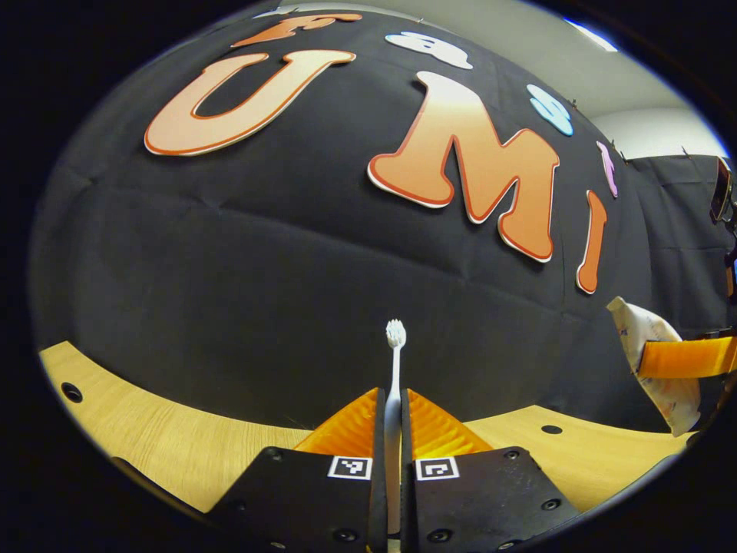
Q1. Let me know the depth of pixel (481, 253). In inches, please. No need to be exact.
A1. About 12 inches.

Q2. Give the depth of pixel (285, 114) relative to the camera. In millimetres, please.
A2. Around 229 millimetres.

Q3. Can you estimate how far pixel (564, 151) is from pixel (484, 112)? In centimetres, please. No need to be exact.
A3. ~27 centimetres

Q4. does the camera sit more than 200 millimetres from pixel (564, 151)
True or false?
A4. True

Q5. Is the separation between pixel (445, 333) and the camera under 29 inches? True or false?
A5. True

